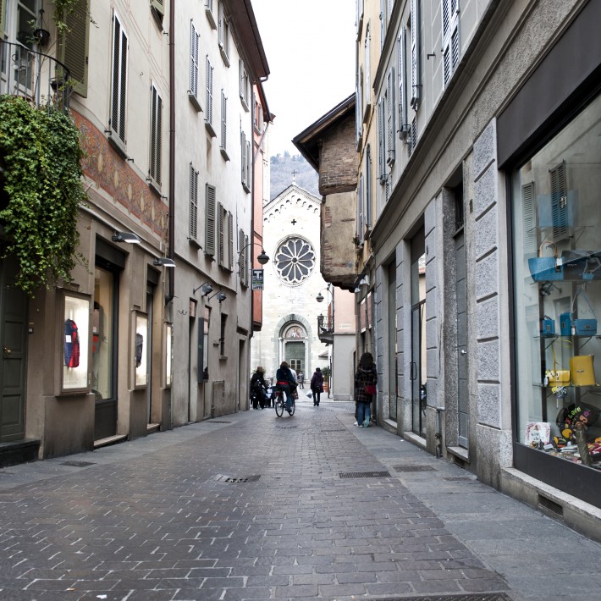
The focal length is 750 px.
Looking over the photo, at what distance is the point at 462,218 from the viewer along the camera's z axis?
9703 millimetres

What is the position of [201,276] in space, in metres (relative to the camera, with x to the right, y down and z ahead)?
(-2.65, -0.65, 20.14)

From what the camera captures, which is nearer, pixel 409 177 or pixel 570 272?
pixel 570 272

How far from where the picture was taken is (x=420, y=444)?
11.6m

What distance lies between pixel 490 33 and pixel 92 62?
6.21 meters

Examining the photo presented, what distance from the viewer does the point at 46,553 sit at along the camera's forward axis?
16.0 ft

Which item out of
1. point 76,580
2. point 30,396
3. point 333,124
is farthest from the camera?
point 333,124

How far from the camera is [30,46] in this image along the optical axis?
357 inches

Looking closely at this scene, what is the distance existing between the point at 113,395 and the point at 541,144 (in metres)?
8.70

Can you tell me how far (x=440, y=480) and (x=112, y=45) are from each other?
27.7ft

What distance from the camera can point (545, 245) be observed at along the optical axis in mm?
6516

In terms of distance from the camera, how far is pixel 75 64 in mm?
10086

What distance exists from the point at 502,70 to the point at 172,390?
11125mm

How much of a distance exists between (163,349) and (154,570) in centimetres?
1124

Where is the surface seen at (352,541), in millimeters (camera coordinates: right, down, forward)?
(360, 1664, 5184)

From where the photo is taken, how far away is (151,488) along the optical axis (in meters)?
7.65

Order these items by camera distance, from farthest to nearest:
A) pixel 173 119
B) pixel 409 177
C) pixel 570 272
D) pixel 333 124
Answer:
pixel 333 124 → pixel 173 119 → pixel 409 177 → pixel 570 272

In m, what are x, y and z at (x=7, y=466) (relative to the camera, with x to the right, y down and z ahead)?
(-3.38, 1.92, 8.66)

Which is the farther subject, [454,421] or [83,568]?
[454,421]

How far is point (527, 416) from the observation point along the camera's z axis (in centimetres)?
678

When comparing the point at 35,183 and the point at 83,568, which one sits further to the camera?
the point at 35,183

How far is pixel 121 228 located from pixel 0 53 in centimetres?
440

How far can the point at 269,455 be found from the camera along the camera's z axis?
35.8 feet
